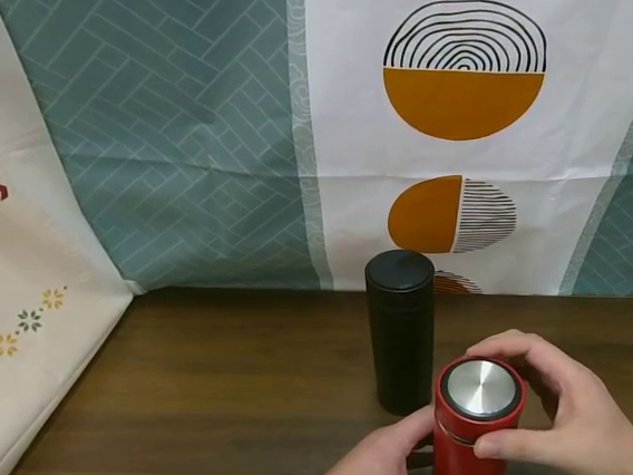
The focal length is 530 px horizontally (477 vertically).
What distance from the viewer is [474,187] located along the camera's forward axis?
569mm

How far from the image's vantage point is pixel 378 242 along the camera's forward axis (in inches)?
24.90

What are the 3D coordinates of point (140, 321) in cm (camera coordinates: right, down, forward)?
(-23.5, 12.9, 78.2)

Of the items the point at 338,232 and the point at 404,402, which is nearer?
the point at 404,402

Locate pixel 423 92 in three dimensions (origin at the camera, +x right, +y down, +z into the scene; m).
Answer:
(0.103, -0.155, 0.501)

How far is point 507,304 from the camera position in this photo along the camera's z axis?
0.73 metres

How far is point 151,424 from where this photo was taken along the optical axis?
2.095ft

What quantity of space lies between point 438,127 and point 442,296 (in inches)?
12.77

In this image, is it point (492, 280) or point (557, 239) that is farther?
point (492, 280)

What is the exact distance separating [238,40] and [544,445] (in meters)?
0.47

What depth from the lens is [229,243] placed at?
0.67 metres

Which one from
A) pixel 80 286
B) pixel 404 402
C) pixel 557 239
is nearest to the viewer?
pixel 404 402

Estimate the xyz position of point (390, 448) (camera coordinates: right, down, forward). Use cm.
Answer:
(6.0, 19.1, 41.8)

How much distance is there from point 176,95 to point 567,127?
0.40m

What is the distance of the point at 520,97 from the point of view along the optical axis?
49.0cm

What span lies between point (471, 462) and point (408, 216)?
0.31 metres

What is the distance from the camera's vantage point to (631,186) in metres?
0.57

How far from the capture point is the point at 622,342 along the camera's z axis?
2.041 feet

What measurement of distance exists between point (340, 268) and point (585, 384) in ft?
1.23

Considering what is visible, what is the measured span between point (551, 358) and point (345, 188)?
315 millimetres

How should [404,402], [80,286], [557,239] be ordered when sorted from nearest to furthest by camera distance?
[404,402]
[557,239]
[80,286]

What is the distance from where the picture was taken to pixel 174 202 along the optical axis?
0.65 m

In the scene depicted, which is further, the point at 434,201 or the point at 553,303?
the point at 553,303
